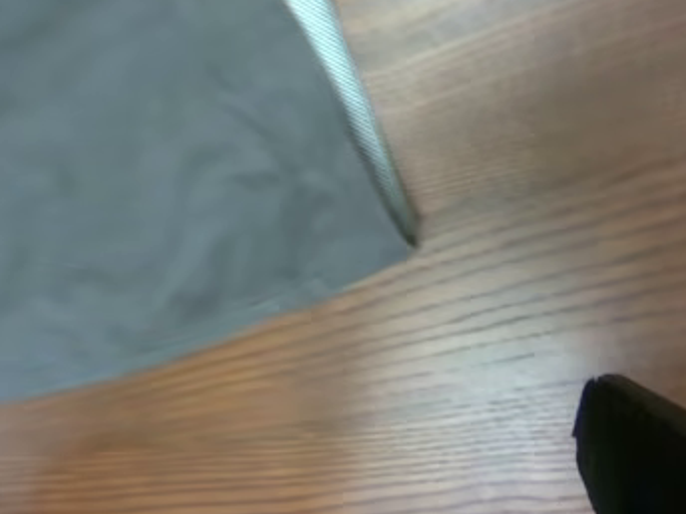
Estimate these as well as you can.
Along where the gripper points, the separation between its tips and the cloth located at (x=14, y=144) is 0.29 meters.
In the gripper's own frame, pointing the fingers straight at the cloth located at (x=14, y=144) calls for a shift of 0.16 meters to the left and 0.08 meters down.
